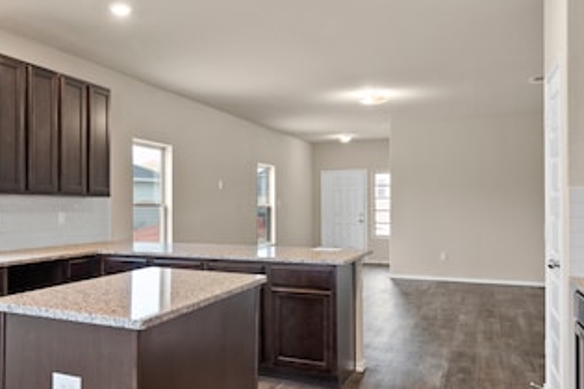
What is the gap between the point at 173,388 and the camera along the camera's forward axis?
80.4 inches

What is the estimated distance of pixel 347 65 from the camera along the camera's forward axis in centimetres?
603

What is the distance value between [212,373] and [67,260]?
86.9 inches

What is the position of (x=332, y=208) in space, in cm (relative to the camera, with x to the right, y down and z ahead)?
(76, 29, 1237)

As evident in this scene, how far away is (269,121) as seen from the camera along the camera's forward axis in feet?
31.1

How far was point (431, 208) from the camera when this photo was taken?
378 inches

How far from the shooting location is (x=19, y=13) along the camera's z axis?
407 centimetres

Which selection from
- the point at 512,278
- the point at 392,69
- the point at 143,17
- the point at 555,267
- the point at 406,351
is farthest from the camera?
the point at 512,278

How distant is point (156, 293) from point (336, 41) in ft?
11.4

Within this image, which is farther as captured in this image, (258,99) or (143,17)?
(258,99)

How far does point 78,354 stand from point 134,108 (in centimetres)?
471

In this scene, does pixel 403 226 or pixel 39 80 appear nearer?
pixel 39 80

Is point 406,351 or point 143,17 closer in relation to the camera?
point 143,17

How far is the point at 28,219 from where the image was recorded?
4.57m

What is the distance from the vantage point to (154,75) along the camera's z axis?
6102 mm

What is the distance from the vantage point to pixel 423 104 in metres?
8.39

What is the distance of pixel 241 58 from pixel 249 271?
2343mm

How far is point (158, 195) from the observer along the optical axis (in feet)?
22.4

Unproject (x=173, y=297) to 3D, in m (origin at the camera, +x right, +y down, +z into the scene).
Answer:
(-0.44, 0.38, 2.15)

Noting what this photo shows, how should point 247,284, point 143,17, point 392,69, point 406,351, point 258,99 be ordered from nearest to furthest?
point 247,284
point 143,17
point 406,351
point 392,69
point 258,99

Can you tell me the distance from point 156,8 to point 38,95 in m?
1.10

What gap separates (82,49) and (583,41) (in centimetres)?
376

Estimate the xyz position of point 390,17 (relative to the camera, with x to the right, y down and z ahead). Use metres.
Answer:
(0.68, -1.29, 4.59)
